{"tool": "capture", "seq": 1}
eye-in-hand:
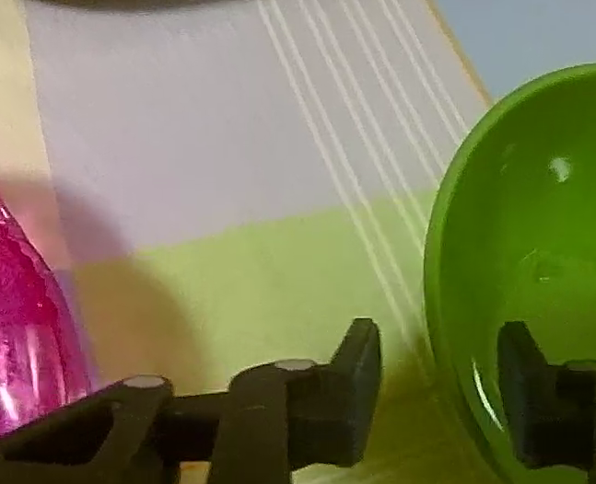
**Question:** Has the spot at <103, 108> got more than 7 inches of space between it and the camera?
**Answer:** yep

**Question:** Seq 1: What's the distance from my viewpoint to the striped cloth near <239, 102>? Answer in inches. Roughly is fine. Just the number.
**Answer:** 10

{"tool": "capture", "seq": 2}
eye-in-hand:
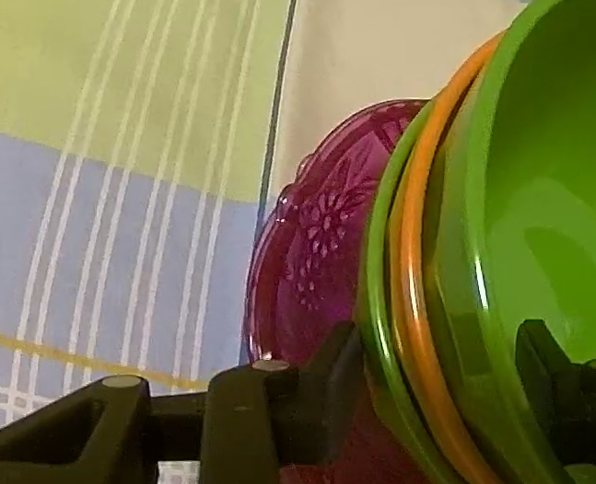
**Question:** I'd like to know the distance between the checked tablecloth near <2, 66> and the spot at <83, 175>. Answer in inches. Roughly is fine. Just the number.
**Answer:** 2

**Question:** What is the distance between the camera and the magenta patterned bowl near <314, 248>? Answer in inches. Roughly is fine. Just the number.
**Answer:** 8

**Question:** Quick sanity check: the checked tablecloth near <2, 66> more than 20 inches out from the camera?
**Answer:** nope

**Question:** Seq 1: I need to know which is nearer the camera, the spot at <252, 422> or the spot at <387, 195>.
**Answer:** spot at <252, 422>

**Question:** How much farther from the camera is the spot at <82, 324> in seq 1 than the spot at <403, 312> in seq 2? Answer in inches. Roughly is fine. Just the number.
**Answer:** 4

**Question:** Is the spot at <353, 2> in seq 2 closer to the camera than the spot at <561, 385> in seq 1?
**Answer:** nope

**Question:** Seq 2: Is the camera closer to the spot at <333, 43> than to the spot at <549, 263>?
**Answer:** nope

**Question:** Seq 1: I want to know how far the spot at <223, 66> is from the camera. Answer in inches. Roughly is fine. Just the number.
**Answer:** 10

